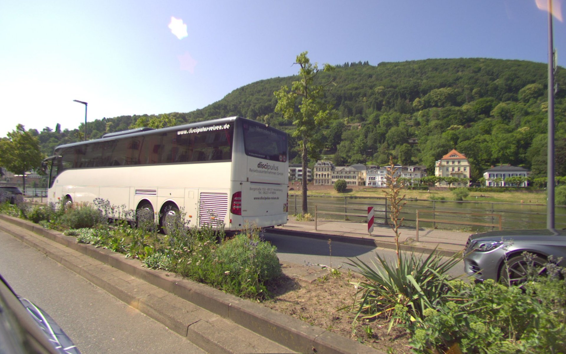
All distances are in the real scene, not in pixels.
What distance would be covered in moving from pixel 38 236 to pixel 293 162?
7074 mm

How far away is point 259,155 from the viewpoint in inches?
305

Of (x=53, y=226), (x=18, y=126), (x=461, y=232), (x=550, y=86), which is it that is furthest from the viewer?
(x=18, y=126)

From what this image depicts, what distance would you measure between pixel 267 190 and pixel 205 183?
5.56 ft

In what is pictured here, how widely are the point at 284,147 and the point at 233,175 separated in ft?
8.47

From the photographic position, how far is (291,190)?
9044mm

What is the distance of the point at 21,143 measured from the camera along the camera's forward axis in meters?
32.5

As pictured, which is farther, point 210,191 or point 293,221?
point 293,221

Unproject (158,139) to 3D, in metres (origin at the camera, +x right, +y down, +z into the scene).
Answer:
(-3.90, -1.16, 9.57)

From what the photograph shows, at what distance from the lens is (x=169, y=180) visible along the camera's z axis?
8891 millimetres

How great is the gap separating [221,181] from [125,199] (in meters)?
4.73

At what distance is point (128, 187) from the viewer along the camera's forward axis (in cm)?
1019

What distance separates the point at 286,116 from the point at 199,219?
20.1 ft

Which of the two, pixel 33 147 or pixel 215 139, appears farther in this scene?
pixel 33 147

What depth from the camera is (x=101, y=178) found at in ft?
37.4

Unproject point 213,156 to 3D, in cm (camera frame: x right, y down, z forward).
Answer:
(-196, -56, 886)

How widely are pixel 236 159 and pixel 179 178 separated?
95.0 inches

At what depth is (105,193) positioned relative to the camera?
1118 centimetres

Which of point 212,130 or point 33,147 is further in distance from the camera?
point 33,147

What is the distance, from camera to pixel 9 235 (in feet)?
26.5

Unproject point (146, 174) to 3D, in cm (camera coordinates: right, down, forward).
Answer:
(-436, -6, 970)

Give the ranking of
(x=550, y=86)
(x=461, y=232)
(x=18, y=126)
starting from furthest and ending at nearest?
(x=18, y=126) > (x=461, y=232) > (x=550, y=86)

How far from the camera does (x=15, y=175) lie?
3262 cm
